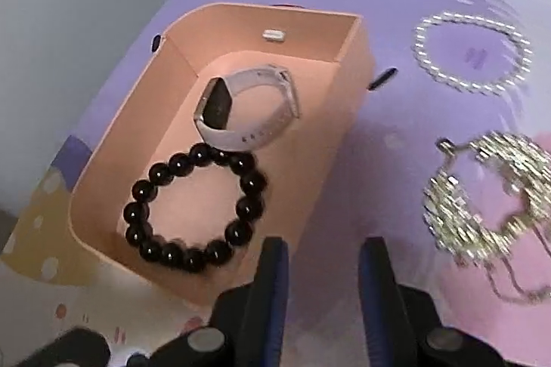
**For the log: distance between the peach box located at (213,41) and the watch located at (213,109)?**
~6.6 cm.

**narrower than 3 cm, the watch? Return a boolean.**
False

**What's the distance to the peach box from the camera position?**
~32.2 cm.

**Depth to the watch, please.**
~28.1 cm.

